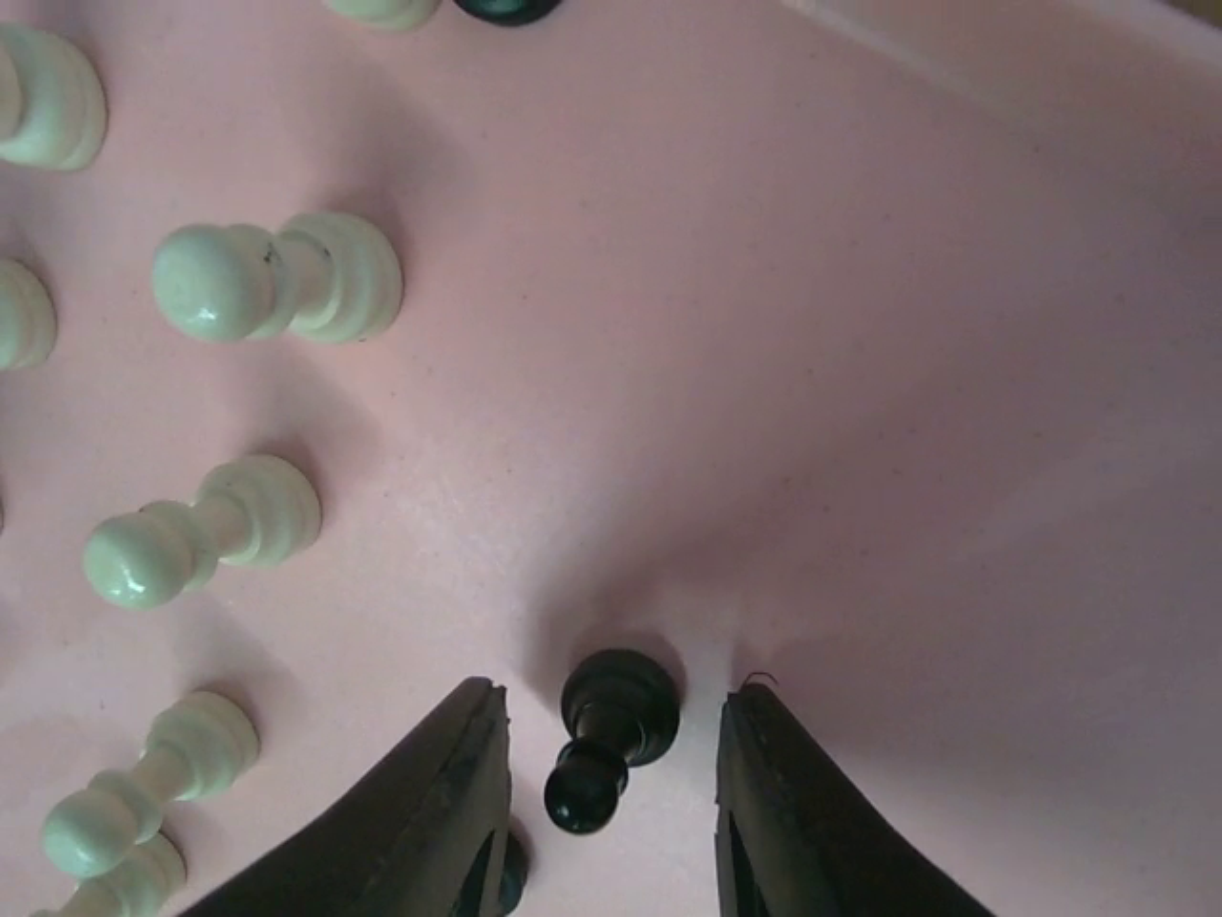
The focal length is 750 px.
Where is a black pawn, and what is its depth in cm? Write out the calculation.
Pixel: (621, 698)
Opposite edges: (599, 828), (631, 650)
Apparent span = sqrt((631 - 599)^2 + (828 - 650)^2) = 181 px
Physical span: about 2.2 cm
Distance from the camera = focal length * physical span / apparent span = 750 * 2.2 / 181 = 9.1 cm
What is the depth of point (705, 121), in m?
0.080
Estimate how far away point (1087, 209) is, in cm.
7.3
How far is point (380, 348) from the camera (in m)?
0.097
